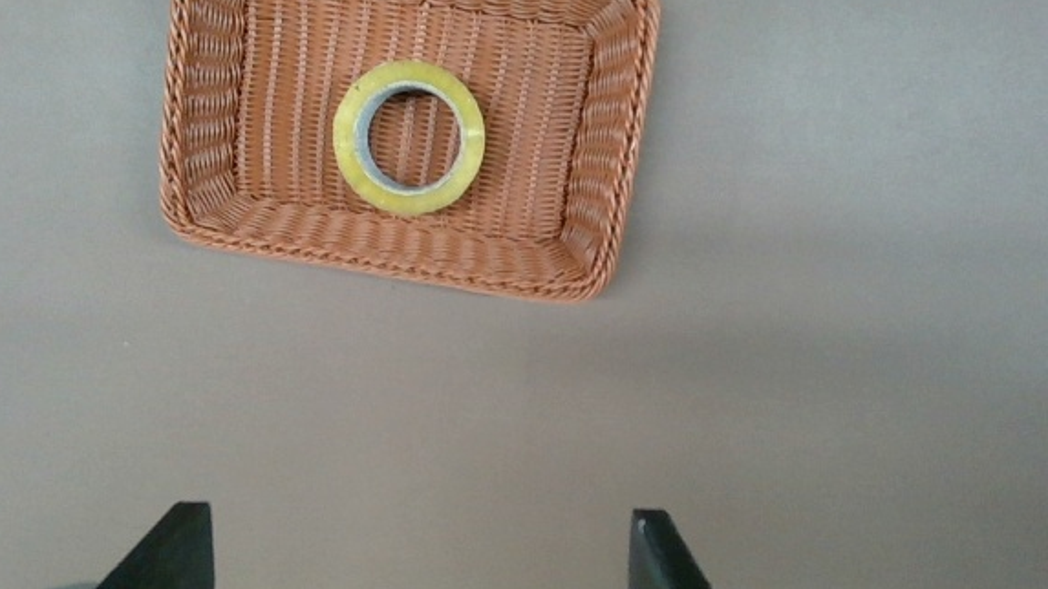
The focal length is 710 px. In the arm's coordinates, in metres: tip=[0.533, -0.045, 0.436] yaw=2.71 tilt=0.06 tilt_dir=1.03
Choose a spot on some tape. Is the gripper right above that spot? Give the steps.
Tape: at (399, 77)
Spot straight below the gripper: (458, 285)
Gap right in the picture ≈ -0.040 m
Gap up in the picture ≈ 0.154 m
Picture right, in the arm's axes = (cos(yaw), sin(yaw)) = (cos(2.71), sin(2.71)) = (-0.908, 0.418)
Picture up, in the arm's axes = (-sin(yaw), cos(yaw)) = (-0.418, -0.908)
Move = gap right · picture right + gap up · picture up = -0.040 · (-0.908, 0.418) + 0.154 · (-0.418, -0.908) = (-0.028, -0.157) m
Goal = tip + move = (0.533, -0.045) + (-0.028, -0.157) = (0.505, -0.202) m
Distance to move = √((-0.028)² + (-0.157)²) = 0.159 m
Lined up (within 0.02 m)? 0.159 ≥ 0.02, so no
